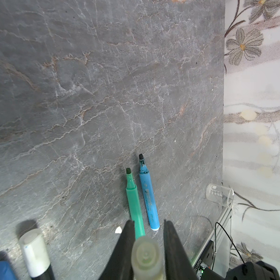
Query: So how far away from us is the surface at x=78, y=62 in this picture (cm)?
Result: 15.6 cm
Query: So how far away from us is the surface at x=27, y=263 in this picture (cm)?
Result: 13.1 cm
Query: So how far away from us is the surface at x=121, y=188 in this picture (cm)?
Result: 20.5 cm
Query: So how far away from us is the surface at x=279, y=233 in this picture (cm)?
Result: 51.3 cm
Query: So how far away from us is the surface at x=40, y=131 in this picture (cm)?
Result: 13.9 cm
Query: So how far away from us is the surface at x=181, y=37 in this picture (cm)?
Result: 27.5 cm
